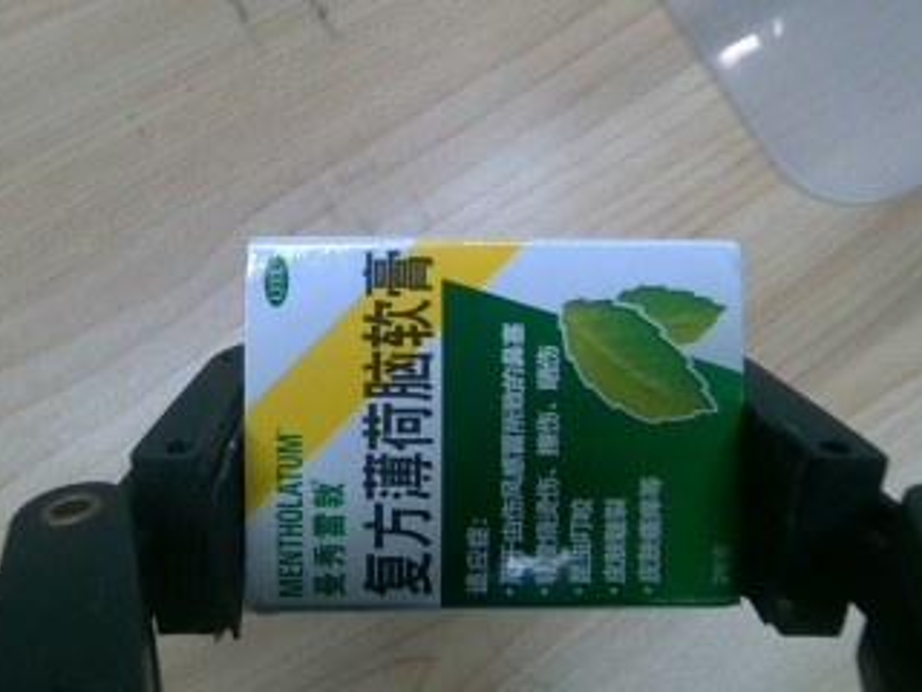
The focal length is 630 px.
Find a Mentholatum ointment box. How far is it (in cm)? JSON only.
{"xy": [494, 382], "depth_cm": 7.6}
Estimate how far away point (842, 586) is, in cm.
7.1
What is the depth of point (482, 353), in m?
0.077
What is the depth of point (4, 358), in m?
0.166
